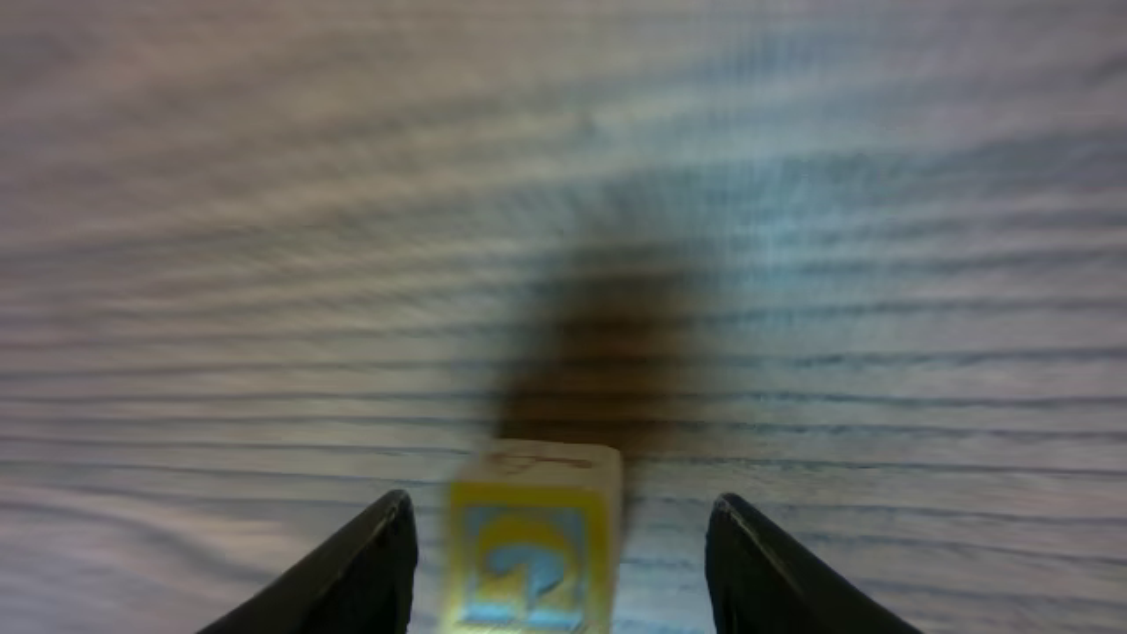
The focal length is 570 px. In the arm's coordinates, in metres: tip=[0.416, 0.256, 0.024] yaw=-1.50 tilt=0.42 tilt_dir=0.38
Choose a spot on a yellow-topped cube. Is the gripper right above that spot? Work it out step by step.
Yellow-topped cube: pixel (537, 492)
Where the gripper would land: (558, 521)
Gap right in the image ≈ -0.004 m
Gap up in the image ≈ 0.005 m
Image right, in the arm's axes = (cos(yaw), sin(yaw)) = (cos(-1.50), sin(-1.50)) = (0.071, -0.997)
Image up, in the arm's axes = (-sin(yaw), cos(yaw)) = (0.997, 0.071)
Move = gap right × image right + gap up × image up = -0.004 × (0.071, -0.997) + 0.005 × (0.997, 0.071) = (0.005, 0.004) m
New position = tip + move = (0.416, 0.256) + (0.005, 0.004) = (0.421, 0.260) m
Length of the move = √(0.005² + 0.004²) = 0.006 m
Lined up (within 0.02 m)? 0.006 < 0.02, so yes
